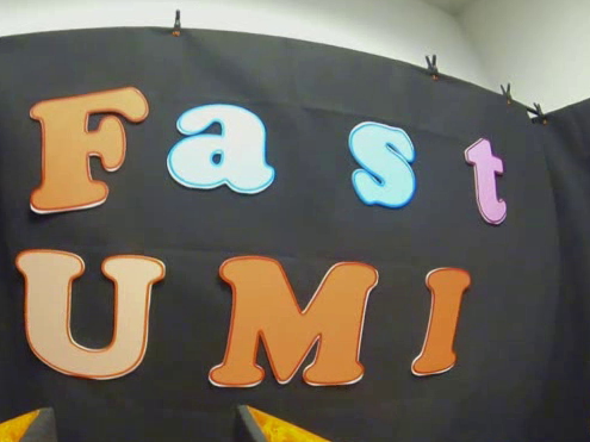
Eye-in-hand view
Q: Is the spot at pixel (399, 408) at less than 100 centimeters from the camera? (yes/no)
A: Yes.
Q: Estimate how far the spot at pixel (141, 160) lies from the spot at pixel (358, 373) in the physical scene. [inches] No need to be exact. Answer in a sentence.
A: The Euclidean distance from the spot at pixel (358, 373) to the spot at pixel (141, 160) measures 27 inches.
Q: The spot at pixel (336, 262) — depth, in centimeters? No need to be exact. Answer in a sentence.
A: In camera coordinates, the spot at pixel (336, 262) has a depth of 79 centimeters.
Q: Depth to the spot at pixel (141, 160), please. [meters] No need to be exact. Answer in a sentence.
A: Along the camera's viewing axis, the spot at pixel (141, 160) is 0.72 meters out.
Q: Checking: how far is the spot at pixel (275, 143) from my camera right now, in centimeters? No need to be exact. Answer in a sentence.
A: In camera coordinates, the spot at pixel (275, 143) has a depth of 81 centimeters.
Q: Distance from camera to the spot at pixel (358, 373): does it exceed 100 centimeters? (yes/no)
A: No.
